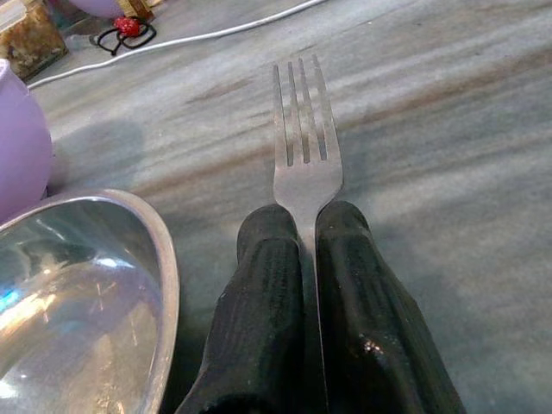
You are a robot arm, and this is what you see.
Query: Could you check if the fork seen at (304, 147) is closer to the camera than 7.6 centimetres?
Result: no
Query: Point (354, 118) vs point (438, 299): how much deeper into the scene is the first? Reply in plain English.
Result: 5.5 centimetres farther.
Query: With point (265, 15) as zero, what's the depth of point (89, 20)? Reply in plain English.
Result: Something like 17.5 centimetres.
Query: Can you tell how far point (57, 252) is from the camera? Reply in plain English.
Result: Approximately 13.5 centimetres.
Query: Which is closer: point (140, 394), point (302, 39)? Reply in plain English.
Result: Point (140, 394), it seems.
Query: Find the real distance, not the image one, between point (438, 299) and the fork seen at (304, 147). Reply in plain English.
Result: approx 7.4 centimetres
